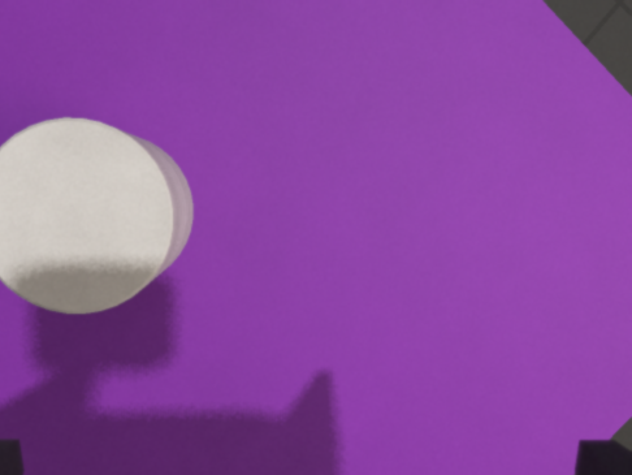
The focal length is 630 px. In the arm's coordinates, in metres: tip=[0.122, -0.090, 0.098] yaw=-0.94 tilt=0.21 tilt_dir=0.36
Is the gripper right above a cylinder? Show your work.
Cylinder: at (81, 214)
Where the gripper would land: (278, 298)
Error right in the image ≈ -0.055 m
Error up in the image ≈ 0.033 m
Image right, in the arm's axes = (cos(yaw), sin(yaw)) = (cos(-0.94), sin(-0.94)) = (0.590, -0.808)
Image up, in the arm's axes = (-sin(yaw), cos(yaw)) = (0.808, 0.590)
Move = error right * image right + error up * image up = -0.055 * (0.590, -0.808) + 0.033 * (0.808, 0.590) = (-0.006, 0.064) m
New position = tip + move = (0.122, -0.090) + (-0.006, 0.064) = (0.116, -0.026) m
Length of the move = sqrt((-0.006)^2 + 0.064^2) = 0.064 m
Lined up (within 0.02 m)? 0.064 >= 0.02, so no
